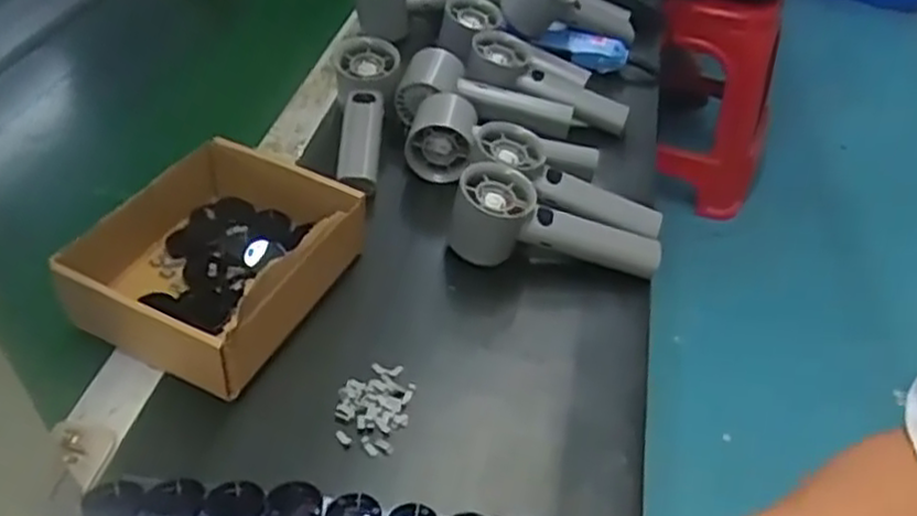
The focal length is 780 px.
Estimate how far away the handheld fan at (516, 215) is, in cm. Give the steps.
Edges: (448, 227), (659, 242)
Physical span ≈ 15.9 cm
Span in pixels = √((659 - 448)² + (242 - 227)²) = 212 px
Depth = focal length · physical span / span in pixels = 780 · 15.9 / 212 = 58.5 cm
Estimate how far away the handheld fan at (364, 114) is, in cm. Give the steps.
Edges: (371, 36), (357, 188)
Physical span ≈ 13.1 cm
Span in pixels = √((371 - 357)² + (188 - 36)²) = 153 px
Depth = focal length · physical span / span in pixels = 780 · 13.1 / 153 = 66.8 cm
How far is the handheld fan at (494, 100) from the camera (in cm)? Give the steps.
Edges: (394, 94), (572, 108)
Physical span ≈ 16.2 cm
Span in pixels = √((572 - 394)² + (108 - 94)²) = 179 px
Depth = focal length · physical span / span in pixels = 780 · 16.2 / 179 = 70.6 cm
